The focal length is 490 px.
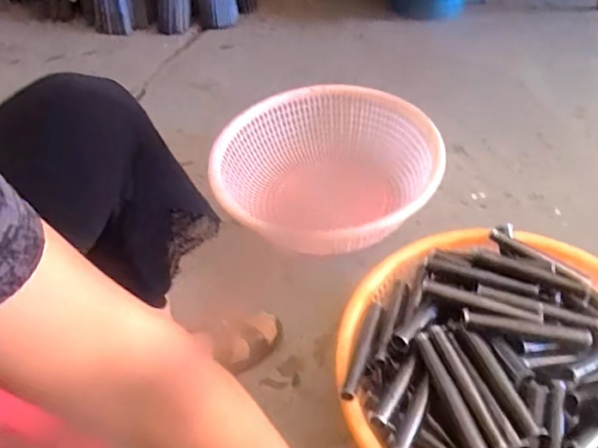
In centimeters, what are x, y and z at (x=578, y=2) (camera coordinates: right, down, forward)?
(84.6, -67.2, 144.1)

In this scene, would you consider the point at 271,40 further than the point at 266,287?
Yes

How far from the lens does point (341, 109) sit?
1.005m

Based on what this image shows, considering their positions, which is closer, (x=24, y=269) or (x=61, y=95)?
(x=24, y=269)

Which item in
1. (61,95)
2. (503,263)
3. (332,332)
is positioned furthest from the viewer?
(332,332)

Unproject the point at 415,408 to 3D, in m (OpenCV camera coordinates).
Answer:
(0.134, 0.213, 0.562)

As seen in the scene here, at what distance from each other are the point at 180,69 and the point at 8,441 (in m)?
1.105

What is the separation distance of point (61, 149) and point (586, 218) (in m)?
0.856

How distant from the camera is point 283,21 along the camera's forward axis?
1.510 meters

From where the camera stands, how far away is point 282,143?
1018 millimetres

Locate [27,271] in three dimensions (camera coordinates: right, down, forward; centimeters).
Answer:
(-12.9, 2.3, 24.4)

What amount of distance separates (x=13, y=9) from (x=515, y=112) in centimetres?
157.0

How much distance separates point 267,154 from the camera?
1004 mm

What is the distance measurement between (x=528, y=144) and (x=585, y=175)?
0.416 feet

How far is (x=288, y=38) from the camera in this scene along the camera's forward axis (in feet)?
4.858

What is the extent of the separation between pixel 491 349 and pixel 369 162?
1.690 feet

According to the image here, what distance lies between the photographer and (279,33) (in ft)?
4.873

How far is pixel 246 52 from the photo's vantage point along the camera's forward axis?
4.747 ft

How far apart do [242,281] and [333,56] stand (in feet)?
2.796

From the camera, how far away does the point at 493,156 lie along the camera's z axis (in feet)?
3.233

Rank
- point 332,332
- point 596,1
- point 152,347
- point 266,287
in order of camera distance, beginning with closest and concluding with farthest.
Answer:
point 152,347 < point 332,332 < point 266,287 < point 596,1

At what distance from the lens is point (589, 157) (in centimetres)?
99.0

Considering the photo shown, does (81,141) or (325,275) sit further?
(325,275)
